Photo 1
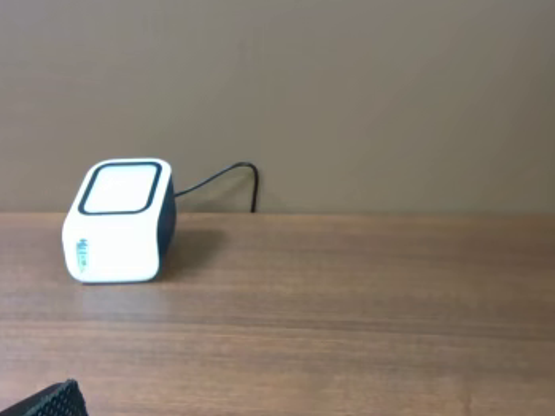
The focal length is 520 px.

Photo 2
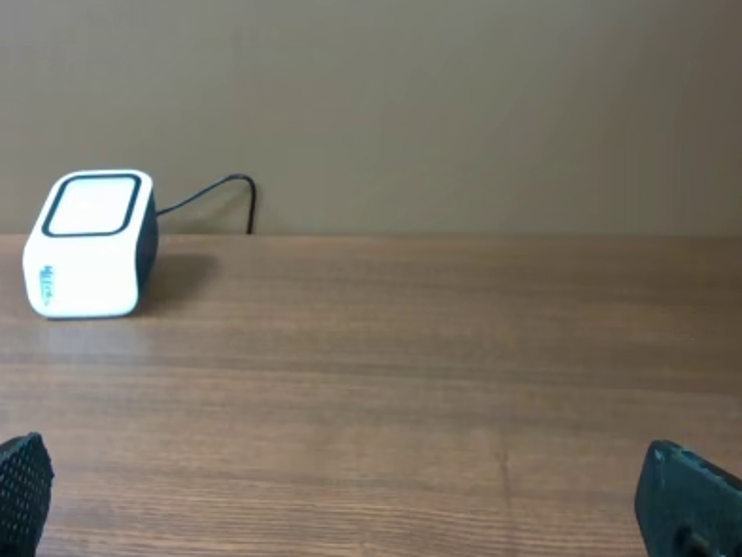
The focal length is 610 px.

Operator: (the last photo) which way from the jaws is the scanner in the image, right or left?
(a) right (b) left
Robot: b
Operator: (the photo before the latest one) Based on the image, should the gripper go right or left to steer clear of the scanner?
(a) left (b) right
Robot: b
